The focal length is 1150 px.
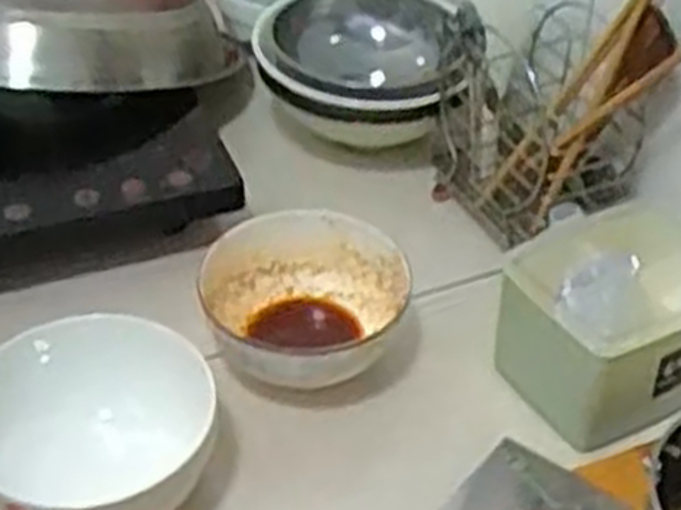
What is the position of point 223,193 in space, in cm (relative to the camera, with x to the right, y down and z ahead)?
(-8.7, -4.6, 86.0)

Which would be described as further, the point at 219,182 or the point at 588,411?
the point at 219,182

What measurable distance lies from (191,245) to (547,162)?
0.28 meters

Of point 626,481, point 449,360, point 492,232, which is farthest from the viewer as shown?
point 492,232

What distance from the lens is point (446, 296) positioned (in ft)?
2.81

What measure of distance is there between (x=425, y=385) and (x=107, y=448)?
0.22m

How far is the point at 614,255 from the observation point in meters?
0.74

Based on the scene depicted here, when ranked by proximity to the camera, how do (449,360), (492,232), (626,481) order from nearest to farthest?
(626,481) < (449,360) < (492,232)

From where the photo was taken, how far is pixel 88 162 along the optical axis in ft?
3.09

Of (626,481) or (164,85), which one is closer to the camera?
(626,481)

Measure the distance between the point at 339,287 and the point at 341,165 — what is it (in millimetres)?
190

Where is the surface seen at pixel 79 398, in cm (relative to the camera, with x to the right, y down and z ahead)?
(-16.5, 9.1, 72.9)

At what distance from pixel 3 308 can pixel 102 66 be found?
208 mm

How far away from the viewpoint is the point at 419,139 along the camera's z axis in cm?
95.8

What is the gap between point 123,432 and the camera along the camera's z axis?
0.73 m

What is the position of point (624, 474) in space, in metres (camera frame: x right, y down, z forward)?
(0.173, 0.133, 0.698)

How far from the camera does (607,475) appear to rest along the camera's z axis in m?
0.70

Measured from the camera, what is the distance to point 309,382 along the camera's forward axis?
0.74 metres

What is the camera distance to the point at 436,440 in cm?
77.1

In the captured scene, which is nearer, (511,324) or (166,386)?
(166,386)

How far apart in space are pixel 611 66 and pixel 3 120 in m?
0.48

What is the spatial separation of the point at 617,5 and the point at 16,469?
0.52m

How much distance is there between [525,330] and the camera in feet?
2.64
